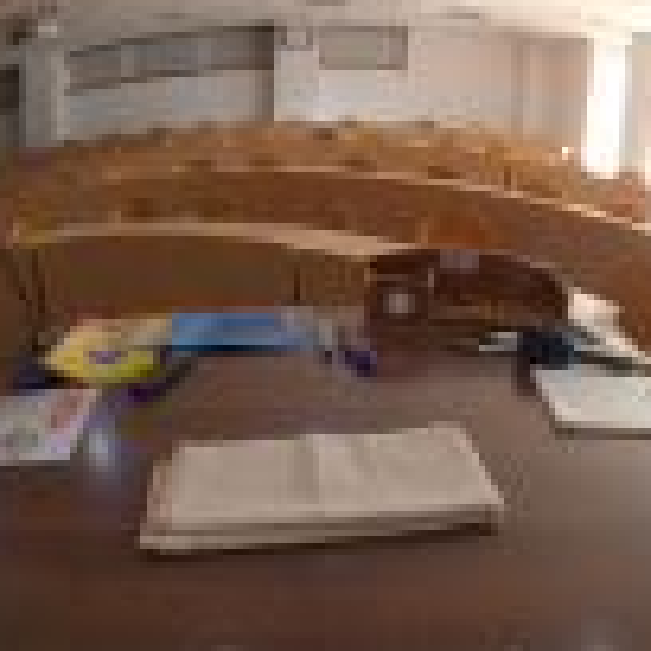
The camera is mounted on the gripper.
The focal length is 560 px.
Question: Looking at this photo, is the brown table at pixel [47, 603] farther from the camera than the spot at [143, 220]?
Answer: No

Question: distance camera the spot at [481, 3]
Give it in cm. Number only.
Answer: 491.7

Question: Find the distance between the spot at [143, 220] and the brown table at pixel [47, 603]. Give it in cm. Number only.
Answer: 344.9

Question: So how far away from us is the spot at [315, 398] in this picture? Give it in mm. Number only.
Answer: 815

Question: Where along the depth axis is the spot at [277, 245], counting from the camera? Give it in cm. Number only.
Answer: 240.2

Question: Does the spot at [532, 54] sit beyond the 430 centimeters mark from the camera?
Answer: Yes

